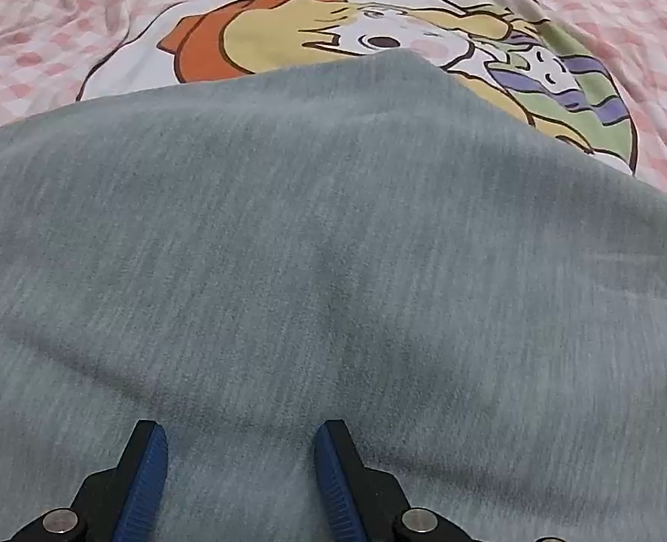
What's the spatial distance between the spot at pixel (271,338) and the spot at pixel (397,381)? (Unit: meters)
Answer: Approx. 0.03 meters.
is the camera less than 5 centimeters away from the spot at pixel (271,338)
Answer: No.
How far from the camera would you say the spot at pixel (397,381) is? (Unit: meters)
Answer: Approx. 0.11 meters.
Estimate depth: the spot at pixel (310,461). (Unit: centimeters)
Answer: Approx. 10 centimeters.
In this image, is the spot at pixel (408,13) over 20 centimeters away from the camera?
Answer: Yes.
